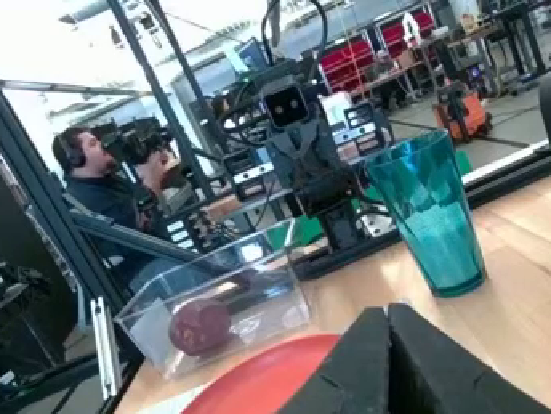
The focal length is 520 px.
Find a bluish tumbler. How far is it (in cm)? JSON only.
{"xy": [415, 174], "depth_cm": 49.1}
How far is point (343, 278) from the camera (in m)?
0.716
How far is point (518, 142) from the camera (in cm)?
435.3
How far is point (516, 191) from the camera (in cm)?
75.1
